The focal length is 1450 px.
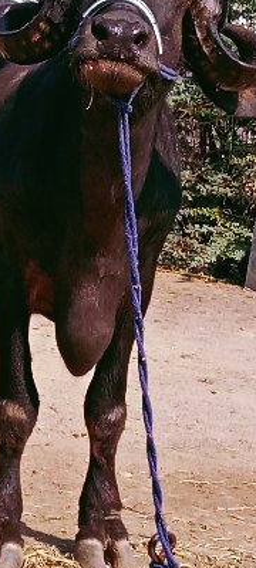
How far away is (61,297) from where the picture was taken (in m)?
4.75

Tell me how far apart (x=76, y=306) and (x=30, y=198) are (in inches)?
15.5

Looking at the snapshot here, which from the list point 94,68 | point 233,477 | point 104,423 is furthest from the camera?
point 233,477

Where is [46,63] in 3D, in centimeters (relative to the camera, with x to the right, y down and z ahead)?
(-29, -78, 512)

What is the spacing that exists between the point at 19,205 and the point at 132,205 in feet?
1.73

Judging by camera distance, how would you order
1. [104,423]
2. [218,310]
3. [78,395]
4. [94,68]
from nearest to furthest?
[94,68], [104,423], [78,395], [218,310]

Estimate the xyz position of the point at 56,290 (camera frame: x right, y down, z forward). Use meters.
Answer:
(-0.24, 0.02, 4.81)

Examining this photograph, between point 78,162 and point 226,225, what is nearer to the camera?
point 78,162

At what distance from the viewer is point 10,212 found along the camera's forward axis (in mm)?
4846

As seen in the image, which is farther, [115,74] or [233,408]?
[233,408]

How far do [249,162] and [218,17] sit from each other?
7.76 meters

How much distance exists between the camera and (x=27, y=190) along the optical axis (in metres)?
4.77

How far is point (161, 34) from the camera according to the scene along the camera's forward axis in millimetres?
4368

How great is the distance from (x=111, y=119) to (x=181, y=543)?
1789 millimetres

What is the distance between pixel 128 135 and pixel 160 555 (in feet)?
4.28

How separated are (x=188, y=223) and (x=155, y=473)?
8.05 m

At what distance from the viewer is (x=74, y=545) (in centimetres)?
508

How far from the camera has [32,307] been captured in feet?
16.4

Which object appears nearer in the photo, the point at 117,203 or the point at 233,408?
the point at 117,203

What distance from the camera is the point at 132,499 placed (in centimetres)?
598

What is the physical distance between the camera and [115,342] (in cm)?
504

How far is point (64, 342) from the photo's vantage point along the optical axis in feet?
15.5

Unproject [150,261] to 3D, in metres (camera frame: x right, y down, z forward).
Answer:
(0.08, -0.08, 5.01)
